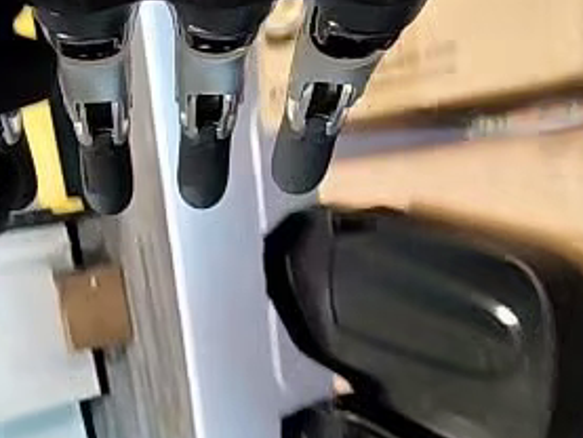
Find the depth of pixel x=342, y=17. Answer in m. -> 0.120 meters
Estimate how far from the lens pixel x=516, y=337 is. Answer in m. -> 0.367 meters
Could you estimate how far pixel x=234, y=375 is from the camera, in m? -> 0.563 meters
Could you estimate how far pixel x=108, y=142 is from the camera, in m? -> 0.152 meters
